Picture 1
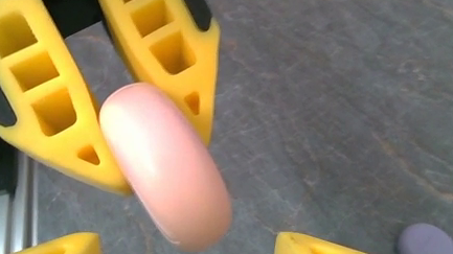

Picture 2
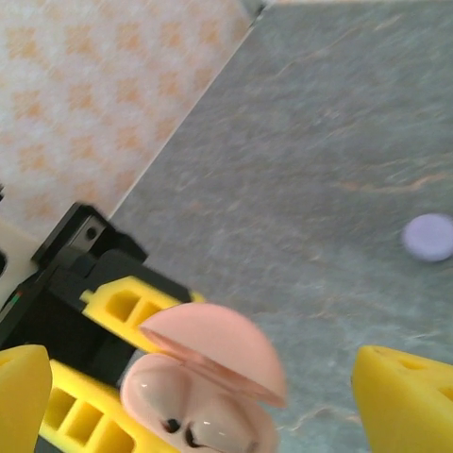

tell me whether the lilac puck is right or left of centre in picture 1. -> right
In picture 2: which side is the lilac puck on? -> right
